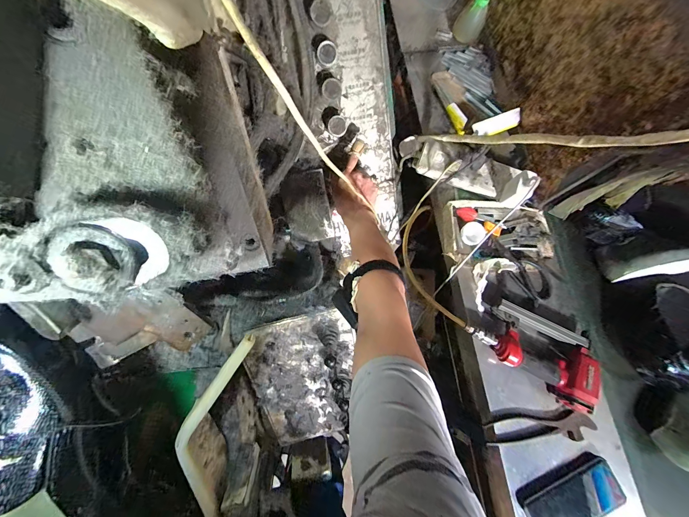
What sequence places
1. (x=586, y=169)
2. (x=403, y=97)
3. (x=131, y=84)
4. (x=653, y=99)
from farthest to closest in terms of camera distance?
(x=403, y=97) > (x=586, y=169) > (x=653, y=99) > (x=131, y=84)

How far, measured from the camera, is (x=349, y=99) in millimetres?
623

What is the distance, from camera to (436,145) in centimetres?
64.3

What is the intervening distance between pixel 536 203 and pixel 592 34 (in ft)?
0.974

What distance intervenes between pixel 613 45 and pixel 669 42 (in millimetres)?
76

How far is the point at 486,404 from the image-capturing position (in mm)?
569

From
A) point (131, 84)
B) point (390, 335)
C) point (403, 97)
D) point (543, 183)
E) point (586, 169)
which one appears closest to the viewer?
point (131, 84)

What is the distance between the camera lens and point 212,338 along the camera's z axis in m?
0.479

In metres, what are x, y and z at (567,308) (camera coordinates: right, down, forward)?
(0.475, 0.107, 0.632)

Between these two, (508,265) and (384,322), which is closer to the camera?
(384,322)

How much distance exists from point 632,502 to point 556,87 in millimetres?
762

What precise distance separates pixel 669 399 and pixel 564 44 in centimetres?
70.3

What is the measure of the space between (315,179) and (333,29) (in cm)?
27.8

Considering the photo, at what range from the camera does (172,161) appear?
16.3 centimetres

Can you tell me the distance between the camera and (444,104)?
2.306 feet

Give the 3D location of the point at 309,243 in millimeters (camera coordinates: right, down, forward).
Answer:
(-82, -36, 697)

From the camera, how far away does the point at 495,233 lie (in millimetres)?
631

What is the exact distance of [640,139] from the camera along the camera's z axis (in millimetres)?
361

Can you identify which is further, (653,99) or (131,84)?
(653,99)

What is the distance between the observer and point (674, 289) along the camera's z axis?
0.646m

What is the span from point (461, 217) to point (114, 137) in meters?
0.606

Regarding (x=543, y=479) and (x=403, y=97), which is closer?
(x=543, y=479)

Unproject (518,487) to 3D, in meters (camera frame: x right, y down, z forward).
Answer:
(0.311, 0.409, 0.529)
